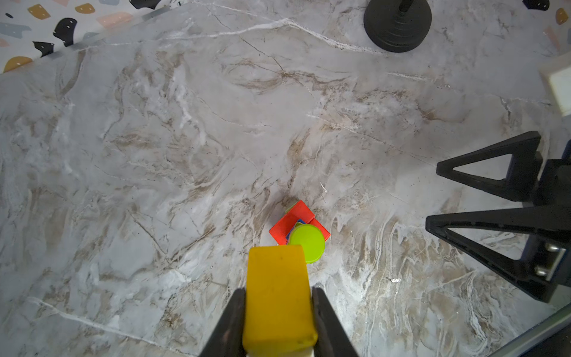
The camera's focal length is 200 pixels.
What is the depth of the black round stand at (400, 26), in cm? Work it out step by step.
Physical size: about 11.2 cm
Opposite edges: (364, 26), (430, 26)
Size in the image = 430 - 364 = 66 px
Depth = focal length * physical size / size in the image = 200 * 11.2 / 66 = 33.9 cm
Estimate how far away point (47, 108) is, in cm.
33.9
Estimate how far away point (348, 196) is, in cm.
31.9
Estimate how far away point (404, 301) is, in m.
0.298
